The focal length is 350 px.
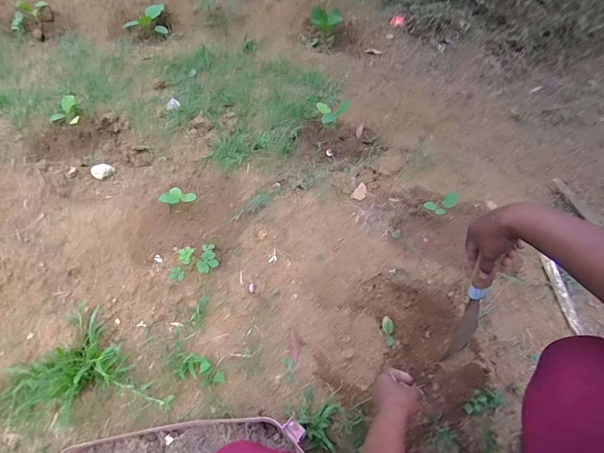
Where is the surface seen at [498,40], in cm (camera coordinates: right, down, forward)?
(110.1, -104.3, 198.5)

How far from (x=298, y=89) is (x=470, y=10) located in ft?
4.969

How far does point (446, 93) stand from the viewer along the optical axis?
5.133ft

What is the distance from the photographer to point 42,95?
1.385 meters

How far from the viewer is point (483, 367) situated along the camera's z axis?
2.451 feet

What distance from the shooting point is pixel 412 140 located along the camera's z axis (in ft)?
4.181

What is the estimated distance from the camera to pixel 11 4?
6.154 ft

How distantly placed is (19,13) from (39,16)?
8.5cm

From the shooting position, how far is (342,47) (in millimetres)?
1846

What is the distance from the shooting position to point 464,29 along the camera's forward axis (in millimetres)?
1995

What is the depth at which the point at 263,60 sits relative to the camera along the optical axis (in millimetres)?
1635

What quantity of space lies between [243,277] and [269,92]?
92.4 centimetres

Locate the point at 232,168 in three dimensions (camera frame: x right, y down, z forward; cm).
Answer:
(-22.3, -18.5, 113.8)

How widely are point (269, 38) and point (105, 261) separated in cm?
149.1

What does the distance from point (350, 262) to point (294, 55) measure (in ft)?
4.074

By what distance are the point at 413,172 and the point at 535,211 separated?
2.355ft

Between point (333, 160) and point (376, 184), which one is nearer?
point (376, 184)

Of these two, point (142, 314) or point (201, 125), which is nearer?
point (142, 314)

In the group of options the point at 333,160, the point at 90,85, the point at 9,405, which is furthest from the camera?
the point at 90,85

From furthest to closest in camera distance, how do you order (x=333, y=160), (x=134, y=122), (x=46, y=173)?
(x=134, y=122) > (x=333, y=160) > (x=46, y=173)

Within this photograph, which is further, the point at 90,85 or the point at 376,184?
the point at 90,85

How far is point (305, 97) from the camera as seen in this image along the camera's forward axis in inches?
57.47

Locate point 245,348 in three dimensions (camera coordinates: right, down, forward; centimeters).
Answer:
(-12.2, 26.2, 76.1)
